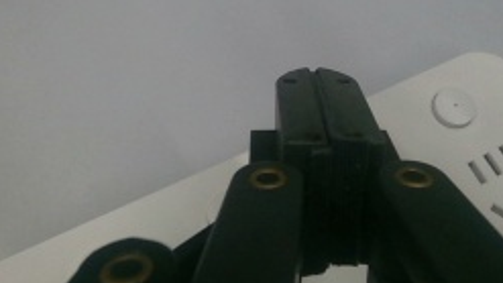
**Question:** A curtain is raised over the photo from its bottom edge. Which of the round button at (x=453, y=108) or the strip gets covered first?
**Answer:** The strip.

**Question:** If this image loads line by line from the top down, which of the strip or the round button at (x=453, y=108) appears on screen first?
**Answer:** The round button.

